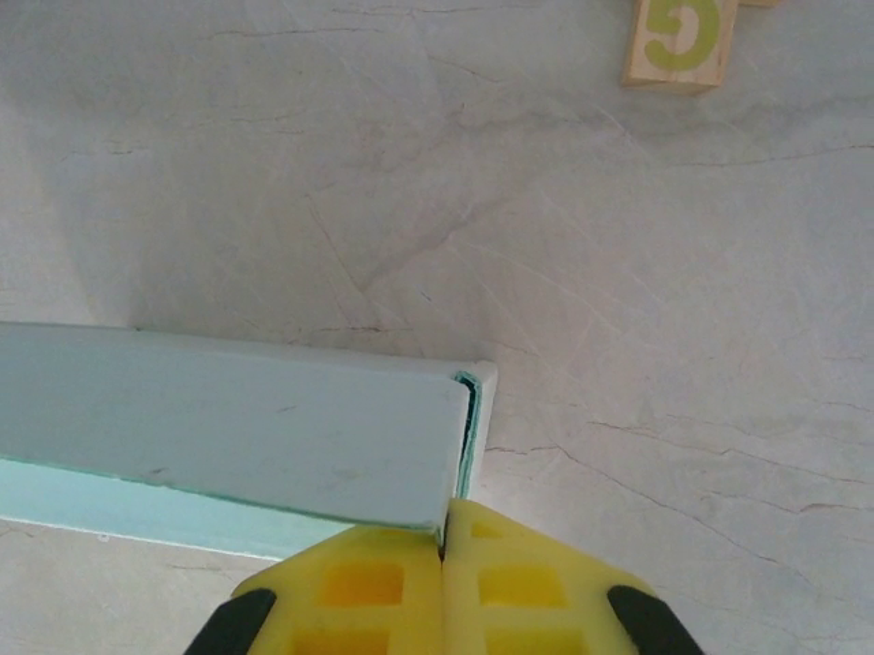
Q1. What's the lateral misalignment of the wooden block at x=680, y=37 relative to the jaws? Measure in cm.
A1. Roughly 7.7 centimeters to the right.

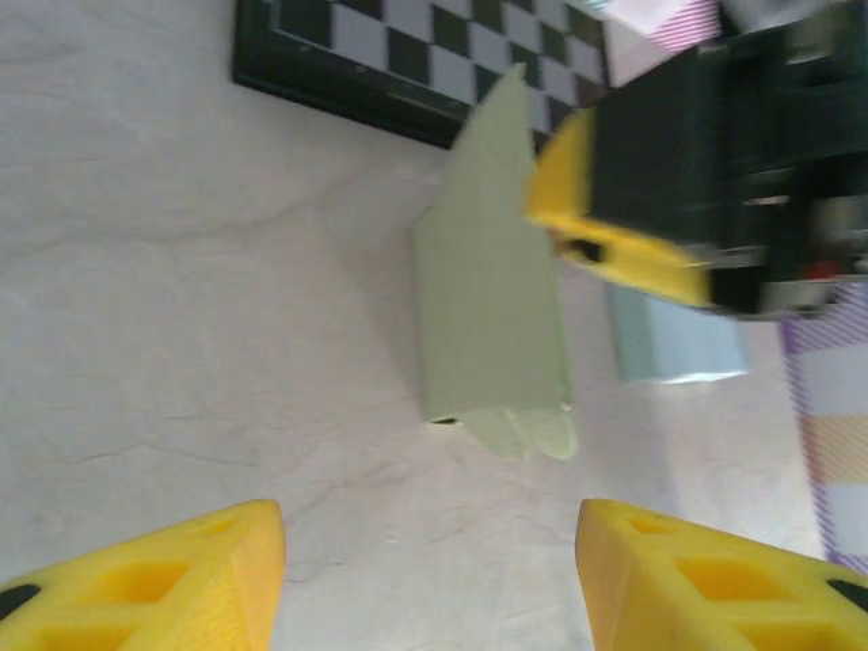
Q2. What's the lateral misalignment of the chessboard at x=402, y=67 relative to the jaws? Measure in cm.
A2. Roughly 1.8 centimeters to the left.

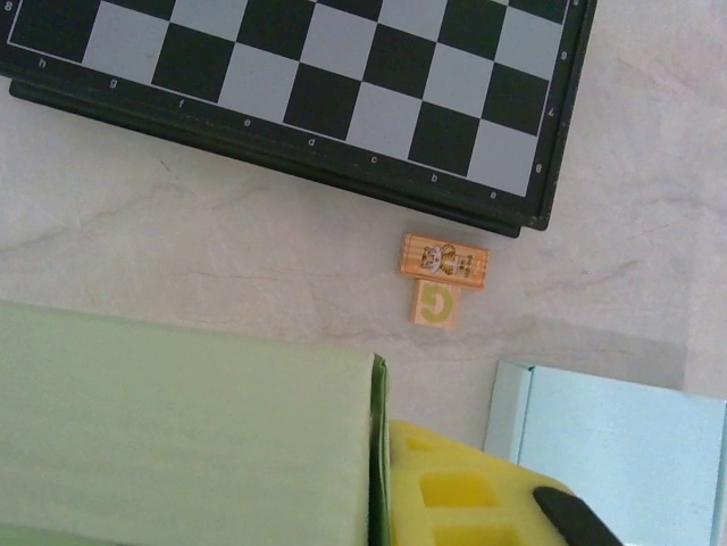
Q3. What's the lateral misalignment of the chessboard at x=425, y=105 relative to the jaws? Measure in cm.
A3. Roughly 4.0 centimeters to the right.

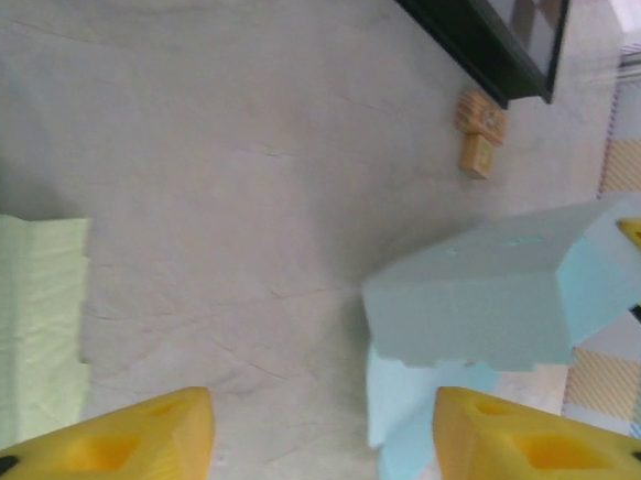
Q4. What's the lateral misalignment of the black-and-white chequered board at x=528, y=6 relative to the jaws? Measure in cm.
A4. Roughly 16.4 centimeters to the right.

